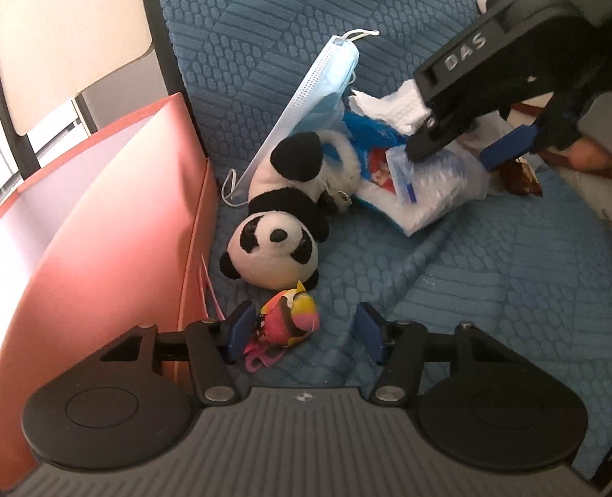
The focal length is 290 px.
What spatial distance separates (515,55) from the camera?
0.068 m

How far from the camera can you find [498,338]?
153mm

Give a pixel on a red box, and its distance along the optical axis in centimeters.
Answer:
[125,215], 13.3 centimeters

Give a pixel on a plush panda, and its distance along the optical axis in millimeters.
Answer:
(281, 215), 185 millimeters

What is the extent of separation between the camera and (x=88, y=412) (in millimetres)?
43

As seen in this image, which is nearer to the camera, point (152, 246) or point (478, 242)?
point (152, 246)

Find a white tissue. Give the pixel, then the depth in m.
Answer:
(391, 107), 0.195 m

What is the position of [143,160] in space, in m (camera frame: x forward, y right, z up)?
(0.161, -0.106, 0.057)

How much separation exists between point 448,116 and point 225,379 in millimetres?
147

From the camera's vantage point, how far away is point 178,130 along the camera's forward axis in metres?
0.232

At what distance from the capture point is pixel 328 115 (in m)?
0.212

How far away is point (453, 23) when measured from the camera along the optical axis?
0.227m

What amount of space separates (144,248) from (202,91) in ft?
0.650

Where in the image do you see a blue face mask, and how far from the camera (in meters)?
(318, 99), 0.196 meters

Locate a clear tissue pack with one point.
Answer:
[434,188]

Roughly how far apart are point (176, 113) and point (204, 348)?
0.237 meters

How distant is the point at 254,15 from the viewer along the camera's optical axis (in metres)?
0.214

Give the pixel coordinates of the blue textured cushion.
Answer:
(480, 307)

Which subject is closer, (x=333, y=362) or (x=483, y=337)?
(x=483, y=337)

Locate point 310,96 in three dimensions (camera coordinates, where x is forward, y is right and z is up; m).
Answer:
(0.192, 0.003, 0.111)

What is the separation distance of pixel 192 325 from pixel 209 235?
168mm

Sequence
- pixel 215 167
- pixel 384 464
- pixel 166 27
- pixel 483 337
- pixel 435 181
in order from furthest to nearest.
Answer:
pixel 215 167 > pixel 166 27 > pixel 435 181 > pixel 483 337 > pixel 384 464

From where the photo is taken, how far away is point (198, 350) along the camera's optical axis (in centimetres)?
8.2
